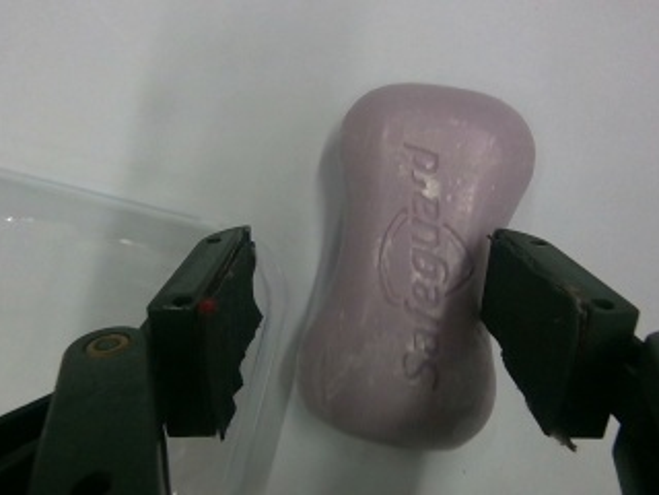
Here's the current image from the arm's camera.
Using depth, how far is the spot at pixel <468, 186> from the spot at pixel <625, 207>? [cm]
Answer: 5.9
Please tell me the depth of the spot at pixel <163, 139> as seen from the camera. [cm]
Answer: 14.8
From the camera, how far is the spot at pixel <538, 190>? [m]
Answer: 0.136
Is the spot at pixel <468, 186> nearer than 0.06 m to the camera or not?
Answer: No
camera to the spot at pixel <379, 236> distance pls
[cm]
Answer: 11.1
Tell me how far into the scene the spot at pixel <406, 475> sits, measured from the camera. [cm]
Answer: 13.5
